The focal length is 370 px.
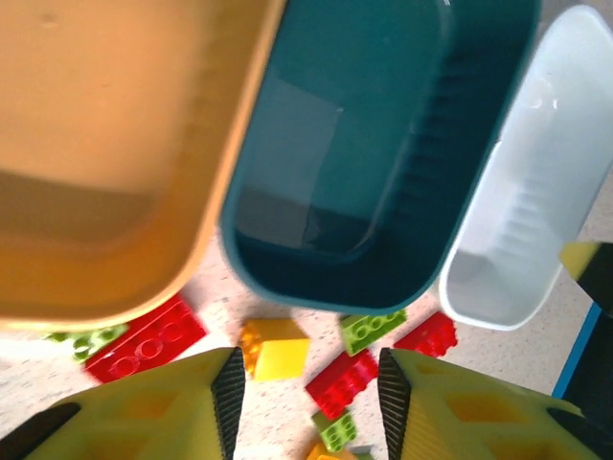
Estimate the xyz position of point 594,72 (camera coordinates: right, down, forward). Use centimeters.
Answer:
(24.8, -13.5, 31.8)

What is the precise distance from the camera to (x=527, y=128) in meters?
0.362

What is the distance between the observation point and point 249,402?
0.295 meters

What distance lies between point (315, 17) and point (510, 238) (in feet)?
0.948

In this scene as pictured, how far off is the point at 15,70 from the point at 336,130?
180 millimetres

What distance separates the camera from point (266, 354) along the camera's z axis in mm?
251

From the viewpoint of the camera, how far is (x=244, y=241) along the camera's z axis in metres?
0.248

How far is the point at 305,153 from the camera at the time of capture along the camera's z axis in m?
0.254

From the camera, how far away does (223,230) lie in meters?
0.175

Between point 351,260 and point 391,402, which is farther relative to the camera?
point 351,260

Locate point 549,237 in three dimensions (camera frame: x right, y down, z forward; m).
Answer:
(0.232, 0.007, 0.354)

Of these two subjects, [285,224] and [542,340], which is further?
[542,340]

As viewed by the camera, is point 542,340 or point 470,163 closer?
point 470,163

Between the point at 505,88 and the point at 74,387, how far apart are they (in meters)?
0.335

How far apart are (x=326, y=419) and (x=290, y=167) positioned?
225 mm

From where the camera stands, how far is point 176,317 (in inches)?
8.74

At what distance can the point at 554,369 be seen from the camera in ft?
1.835

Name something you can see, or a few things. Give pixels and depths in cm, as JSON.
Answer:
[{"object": "yellow brick", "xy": [273, 347], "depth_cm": 25.2}, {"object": "white tray", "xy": [527, 211], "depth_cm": 37.3}, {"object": "green brick", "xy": [372, 329], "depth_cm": 32.3}, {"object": "dark teal tray", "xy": [364, 125], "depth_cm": 27.0}, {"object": "yellow-orange tray", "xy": [96, 144], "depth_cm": 19.4}]
